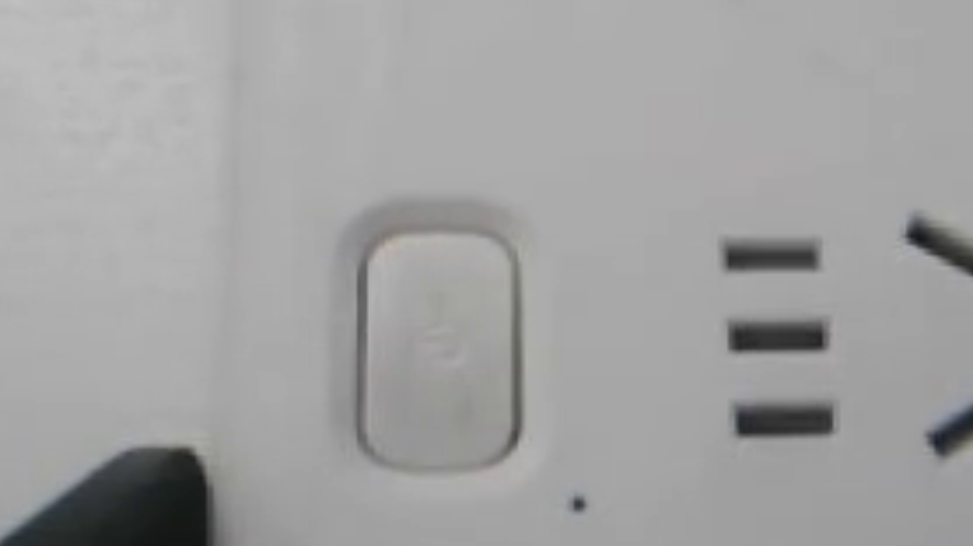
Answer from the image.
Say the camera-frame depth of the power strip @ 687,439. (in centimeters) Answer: 11.8 cm
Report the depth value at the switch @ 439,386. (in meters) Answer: 0.118 m
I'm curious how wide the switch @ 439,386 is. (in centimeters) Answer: 1.0 cm
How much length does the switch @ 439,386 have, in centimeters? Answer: 1.7 cm
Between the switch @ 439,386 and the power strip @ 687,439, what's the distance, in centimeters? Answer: 1.7 cm
